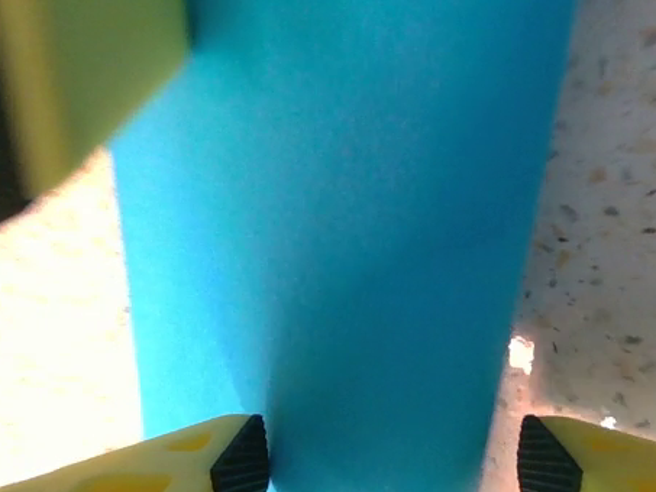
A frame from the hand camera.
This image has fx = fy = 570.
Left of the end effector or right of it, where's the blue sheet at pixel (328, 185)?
I'd say left.
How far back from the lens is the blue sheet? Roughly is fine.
Maybe 10 cm.
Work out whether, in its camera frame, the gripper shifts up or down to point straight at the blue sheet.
Up from the camera's view.
